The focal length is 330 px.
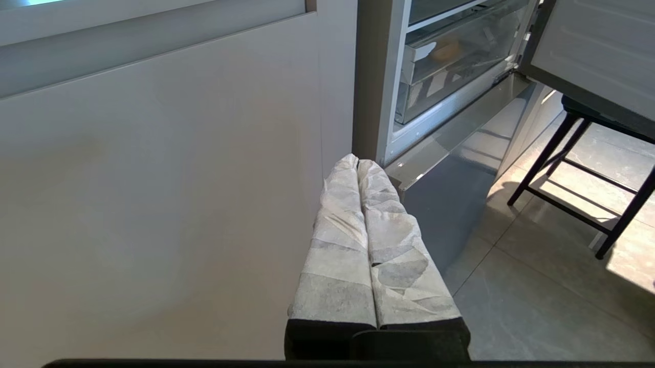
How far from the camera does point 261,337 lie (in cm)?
62.7

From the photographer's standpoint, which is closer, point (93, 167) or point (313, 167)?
point (93, 167)

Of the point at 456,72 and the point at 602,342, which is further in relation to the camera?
the point at 602,342

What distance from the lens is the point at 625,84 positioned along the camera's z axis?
70.6cm

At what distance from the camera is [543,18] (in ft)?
2.446

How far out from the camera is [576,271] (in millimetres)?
1323

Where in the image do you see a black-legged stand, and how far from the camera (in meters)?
(632, 212), 1.210 meters

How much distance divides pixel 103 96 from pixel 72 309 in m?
0.207

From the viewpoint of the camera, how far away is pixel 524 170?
1.740 meters

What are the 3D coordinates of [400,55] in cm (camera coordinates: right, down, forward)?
(10.8, -18.6, 47.7)

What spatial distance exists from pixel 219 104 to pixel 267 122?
0.216 ft

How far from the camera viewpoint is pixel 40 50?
22.4cm

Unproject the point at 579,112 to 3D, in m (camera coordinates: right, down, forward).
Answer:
(0.895, -0.264, 1.173)

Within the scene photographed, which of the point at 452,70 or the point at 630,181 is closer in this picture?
the point at 452,70

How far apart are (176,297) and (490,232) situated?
138.6 cm

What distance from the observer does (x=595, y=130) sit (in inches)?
77.22

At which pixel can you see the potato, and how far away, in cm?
(446, 51), 57.6 cm

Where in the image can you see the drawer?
(450, 87)

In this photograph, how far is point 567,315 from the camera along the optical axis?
120.1 centimetres

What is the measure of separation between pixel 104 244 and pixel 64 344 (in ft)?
0.371
